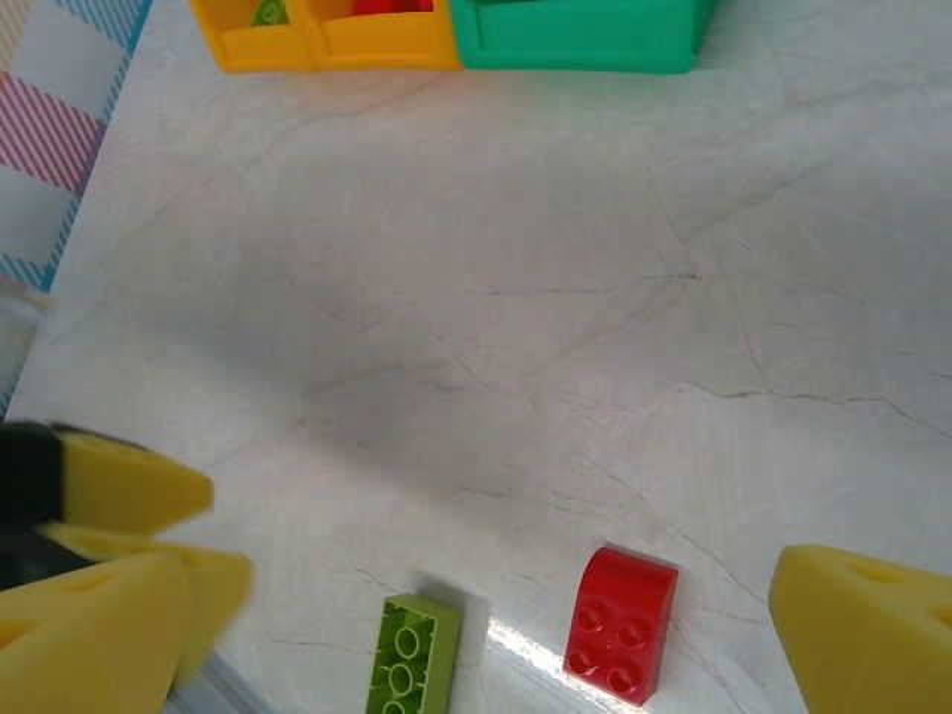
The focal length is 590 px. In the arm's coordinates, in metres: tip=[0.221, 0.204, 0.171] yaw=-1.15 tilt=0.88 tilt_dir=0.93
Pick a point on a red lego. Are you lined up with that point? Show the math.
Red lego: at (626, 591)
Spot straight below the gripper: (690, 548)
Error right in the image ≈ -0.022 m
Error up in the image ≈ -0.015 m
Image right, in the arm's axes = (cos(yaw), sin(yaw)) = (cos(-1.15), sin(-1.15)) = (0.408, -0.913)
Image up, in the arm's axes = (-sin(yaw), cos(yaw)) = (0.913, 0.408)
Move = error right * image right + error up * image up = -0.022 * (0.408, -0.913) + (-0.015) * (0.913, 0.408) = (-0.023, 0.014) m
Target = tip + move = (0.221, 0.204) + (-0.023, 0.014) = (0.198, 0.218) m
Length of the move = sqrt((-0.023)^2 + 0.014^2) = 0.027 m
Lined up (within 0.02 m)? 0.027 >= 0.02, so no
